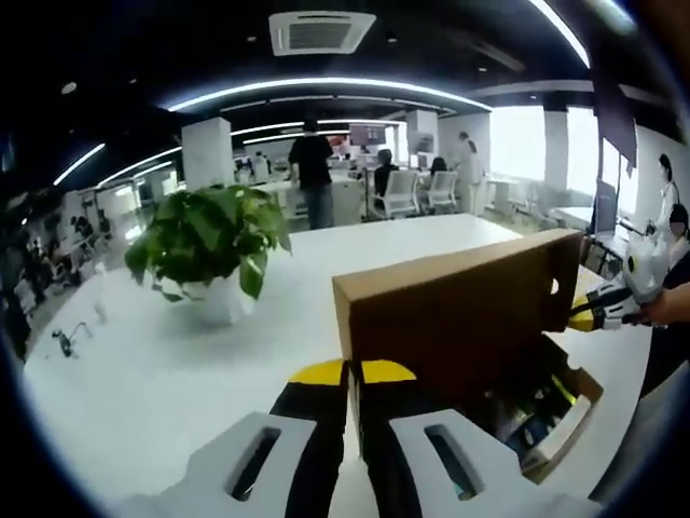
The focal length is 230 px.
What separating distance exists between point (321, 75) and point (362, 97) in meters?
1.512

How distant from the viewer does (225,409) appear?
0.823ft

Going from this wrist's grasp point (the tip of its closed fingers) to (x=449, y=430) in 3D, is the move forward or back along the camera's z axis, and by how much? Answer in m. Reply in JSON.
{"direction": "back", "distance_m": 0.074}

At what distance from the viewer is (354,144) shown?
9.933ft

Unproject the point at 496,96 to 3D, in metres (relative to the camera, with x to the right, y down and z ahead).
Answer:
(3.258, -3.651, 3.428)

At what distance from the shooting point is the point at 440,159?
289.2cm

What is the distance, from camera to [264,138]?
209.81 inches

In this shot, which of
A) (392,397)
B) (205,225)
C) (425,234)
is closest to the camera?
(392,397)

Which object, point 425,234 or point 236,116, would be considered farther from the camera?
point 236,116

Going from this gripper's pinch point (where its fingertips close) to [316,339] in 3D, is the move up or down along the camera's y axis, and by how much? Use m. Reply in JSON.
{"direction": "down", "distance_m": 0.104}

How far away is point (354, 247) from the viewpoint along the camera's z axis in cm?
80.9

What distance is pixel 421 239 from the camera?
85.5cm

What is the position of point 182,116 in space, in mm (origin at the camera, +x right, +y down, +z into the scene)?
(-3656, -3029, 3129)

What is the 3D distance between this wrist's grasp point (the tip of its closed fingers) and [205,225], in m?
0.294

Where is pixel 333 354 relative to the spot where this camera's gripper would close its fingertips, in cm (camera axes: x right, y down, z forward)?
(-3.1, 11.9, 24.8)

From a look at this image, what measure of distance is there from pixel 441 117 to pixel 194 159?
6833 mm

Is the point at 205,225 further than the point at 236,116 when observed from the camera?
No

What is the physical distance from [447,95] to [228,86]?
14.438 ft

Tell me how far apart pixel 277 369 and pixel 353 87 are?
5.278m

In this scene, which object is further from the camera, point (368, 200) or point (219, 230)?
point (368, 200)

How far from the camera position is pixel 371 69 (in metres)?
3.190

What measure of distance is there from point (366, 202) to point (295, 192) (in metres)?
1.026

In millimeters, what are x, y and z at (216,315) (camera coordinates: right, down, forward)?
(-299, 127, 423)

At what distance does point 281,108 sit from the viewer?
462.1 cm

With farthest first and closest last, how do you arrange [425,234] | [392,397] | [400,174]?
[400,174] → [425,234] → [392,397]

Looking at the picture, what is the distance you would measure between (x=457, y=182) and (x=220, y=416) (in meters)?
3.933

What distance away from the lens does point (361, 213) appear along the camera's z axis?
10.631 ft
